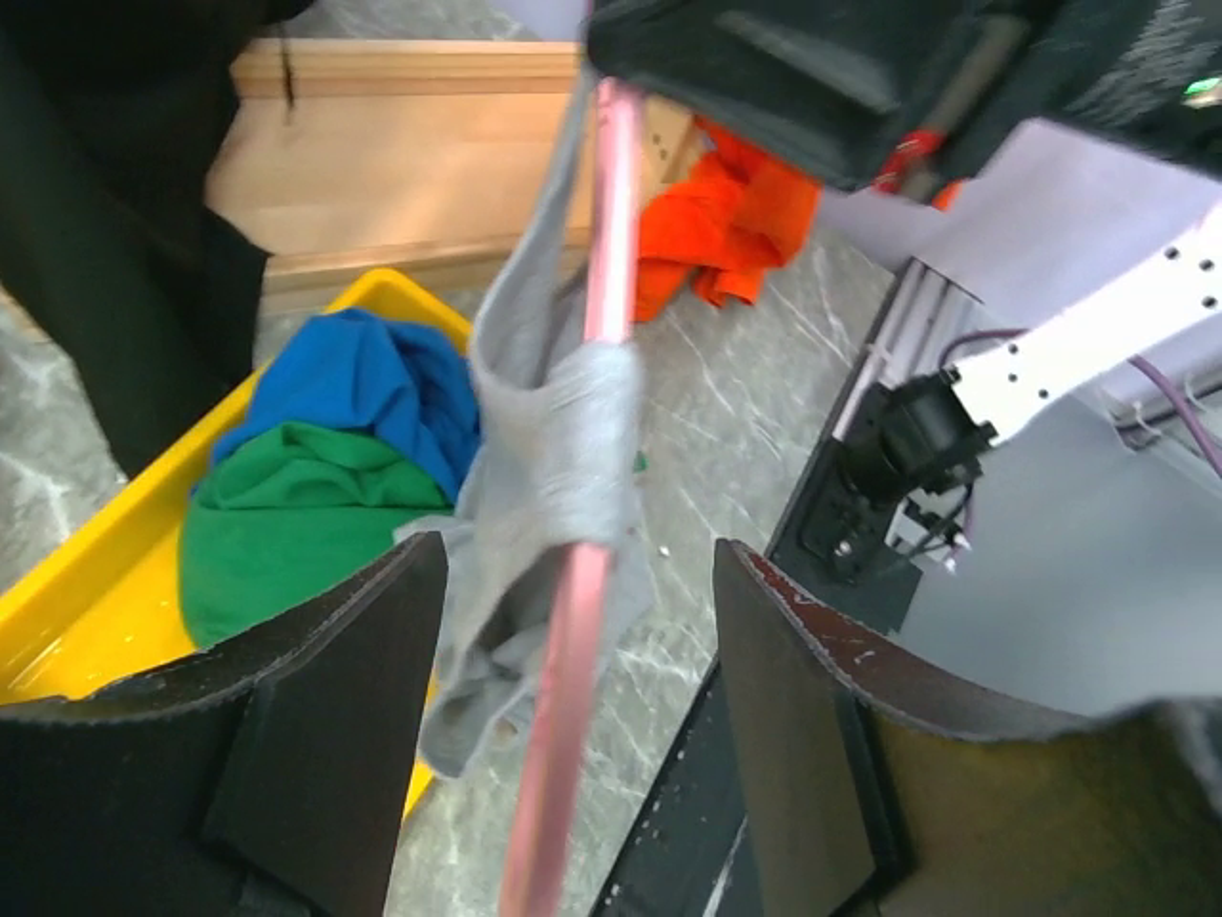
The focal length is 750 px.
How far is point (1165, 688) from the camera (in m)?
0.669
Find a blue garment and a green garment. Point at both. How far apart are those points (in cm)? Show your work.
Blue garment: at (358, 371), depth ≈ 46.6 cm
Green garment: at (308, 501), depth ≈ 44.8 cm
Gap across the image ≈ 8.4 cm
Depth gap = 46.6 - 44.8 = 1.8 cm
Straight-line distance = sqrt(gap across the image^2 + depth gap^2) = sqrt(8.4^2 + 1.8^2) = 8.6 cm
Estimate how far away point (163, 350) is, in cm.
39.8
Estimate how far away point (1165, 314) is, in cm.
44.5
